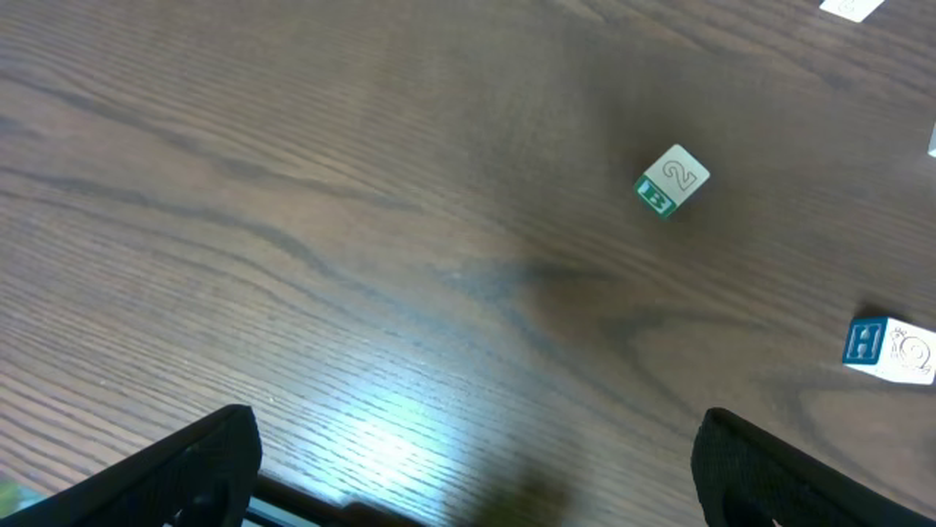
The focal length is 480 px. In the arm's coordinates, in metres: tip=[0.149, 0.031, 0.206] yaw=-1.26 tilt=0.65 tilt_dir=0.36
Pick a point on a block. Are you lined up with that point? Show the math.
Block: at (888, 346)
Going straight down, the gripper lands at: (482, 380)
Error right in the image: about 0.233 m
Error up in the image: about 0.022 m
Image right, in the arm's axes = (cos(yaw), sin(yaw)) = (cos(-1.26), sin(-1.26)) = (0.306, -0.952)
Image up, in the arm's axes = (-sin(yaw), cos(yaw)) = (0.952, 0.306)
Move = error right * image right + error up * image up = 0.233 * (0.306, -0.952) + 0.022 * (0.952, 0.306) = (0.092, -0.215) m
New position = tip + move = (0.149, 0.031) + (0.092, -0.215) = (0.241, -0.184) m
Distance to move = sqrt(0.092^2 + (-0.215)^2) = 0.234 m
Lined up (within 0.02 m)? 0.234 >= 0.02, so no
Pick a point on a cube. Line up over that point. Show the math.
Cube: at (674, 177)
Going straight down, the gripper lands at: (482, 380)
Error right in the image: about 0.120 m
Error up in the image: about 0.125 m
Image right, in the arm's axes = (cos(yaw), sin(yaw)) = (cos(-1.26), sin(-1.26)) = (0.306, -0.952)
Image up, in the arm's axes = (-sin(yaw), cos(yaw)) = (0.952, 0.306)
Move = error right * image right + error up * image up = 0.120 * (0.306, -0.952) + 0.125 * (0.952, 0.306) = (0.156, -0.076) m
New position = tip + move = (0.149, 0.031) + (0.156, -0.076) = (0.305, -0.045) m
Distance to move = sqrt(0.156^2 + (-0.076)^2) = 0.174 m
Lined up to begin with (within 0.02 m)? 0.174 >= 0.02, so no
